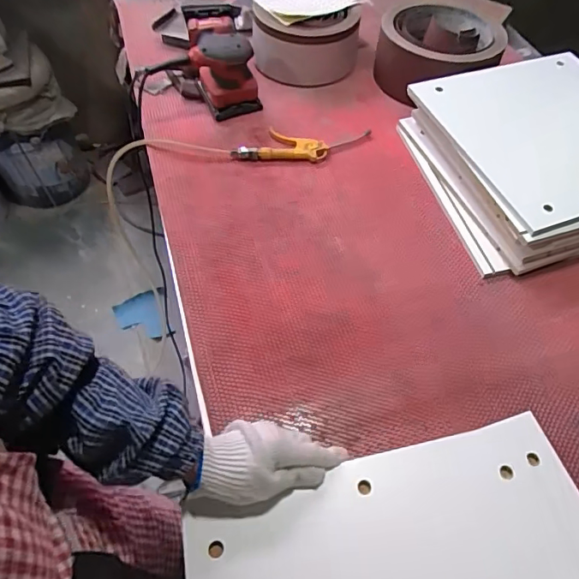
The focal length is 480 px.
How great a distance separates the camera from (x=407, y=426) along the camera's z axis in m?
0.616

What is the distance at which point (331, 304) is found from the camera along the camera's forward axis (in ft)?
2.331

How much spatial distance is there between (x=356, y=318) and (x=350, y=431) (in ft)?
0.514

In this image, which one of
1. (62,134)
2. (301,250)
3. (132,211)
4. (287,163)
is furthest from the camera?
(132,211)

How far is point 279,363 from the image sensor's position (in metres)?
0.670

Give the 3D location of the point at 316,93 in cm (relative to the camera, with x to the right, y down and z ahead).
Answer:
(6.1, -43.0, 102.5)

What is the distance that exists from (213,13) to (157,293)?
0.853 meters

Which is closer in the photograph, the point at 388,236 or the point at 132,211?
the point at 388,236

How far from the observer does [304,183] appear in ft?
2.773

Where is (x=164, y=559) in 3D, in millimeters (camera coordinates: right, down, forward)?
(-146, 316, 599)

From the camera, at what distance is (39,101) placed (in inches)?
58.97

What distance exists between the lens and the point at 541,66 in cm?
92.3

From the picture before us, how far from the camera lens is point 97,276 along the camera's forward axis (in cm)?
165.1

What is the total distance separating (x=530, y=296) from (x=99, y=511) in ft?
2.053

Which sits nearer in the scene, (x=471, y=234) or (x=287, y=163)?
(x=471, y=234)

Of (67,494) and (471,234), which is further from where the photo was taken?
(471,234)

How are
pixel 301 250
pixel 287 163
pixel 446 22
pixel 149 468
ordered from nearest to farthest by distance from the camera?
1. pixel 149 468
2. pixel 301 250
3. pixel 287 163
4. pixel 446 22

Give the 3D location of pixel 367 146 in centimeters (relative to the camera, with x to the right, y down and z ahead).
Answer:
(15.4, -28.0, 91.3)

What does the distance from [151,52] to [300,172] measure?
1.804ft

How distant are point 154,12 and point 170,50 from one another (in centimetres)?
17.9

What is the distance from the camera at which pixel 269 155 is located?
885 millimetres

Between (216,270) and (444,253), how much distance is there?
1.205ft

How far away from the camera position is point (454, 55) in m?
0.905
